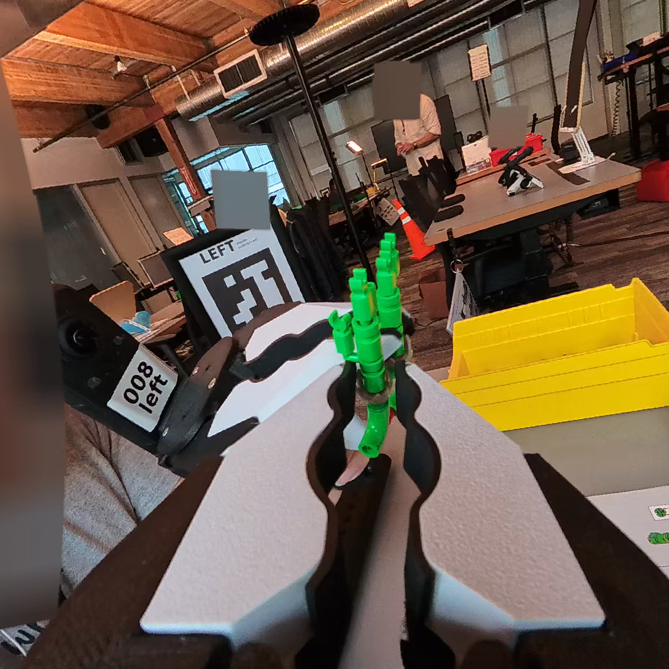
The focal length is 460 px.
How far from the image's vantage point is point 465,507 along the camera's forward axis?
7.6 centimetres

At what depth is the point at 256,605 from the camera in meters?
0.062

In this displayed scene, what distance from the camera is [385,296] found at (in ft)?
0.504

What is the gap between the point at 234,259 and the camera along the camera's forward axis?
982 millimetres

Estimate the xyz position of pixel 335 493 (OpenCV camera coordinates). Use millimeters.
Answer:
(2, 217, 584)

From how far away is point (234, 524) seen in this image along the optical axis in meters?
0.077

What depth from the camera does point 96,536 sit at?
1.350 feet

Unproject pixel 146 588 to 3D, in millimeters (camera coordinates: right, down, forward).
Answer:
(-28, 39, 66)

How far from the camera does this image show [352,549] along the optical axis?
468 mm

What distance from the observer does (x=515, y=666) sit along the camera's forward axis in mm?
53

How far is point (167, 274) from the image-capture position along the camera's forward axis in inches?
205.45

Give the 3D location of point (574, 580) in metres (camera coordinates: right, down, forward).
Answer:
(0.036, 0.038, 0.061)
